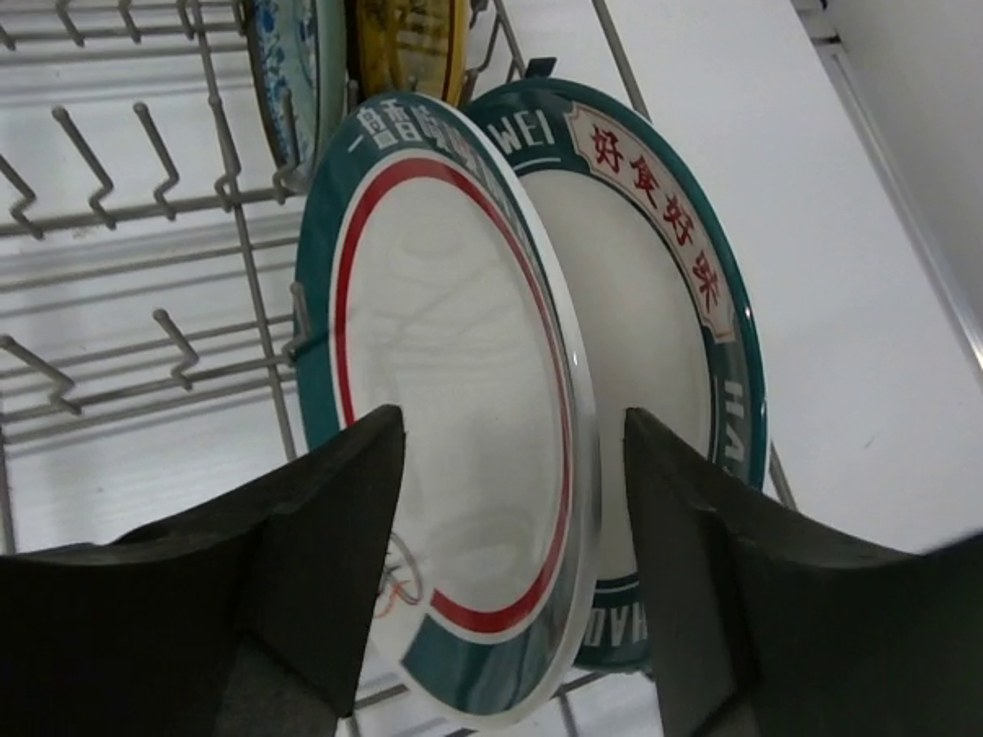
Of the blue patterned plate at <292, 35> and the lettered plate at <654, 281>, the object with the smaller distance to the gripper's fingertips is the lettered plate.
Comparing the red-ringed plate at <442, 362> with the yellow plate at <408, 18>, the object closer to the gripper's fingertips is the red-ringed plate.
